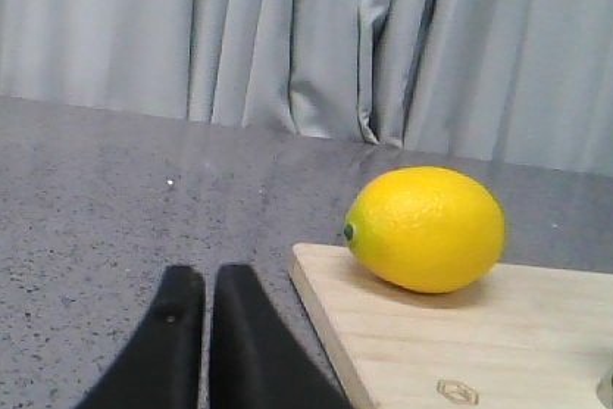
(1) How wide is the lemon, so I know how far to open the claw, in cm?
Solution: 8.3 cm
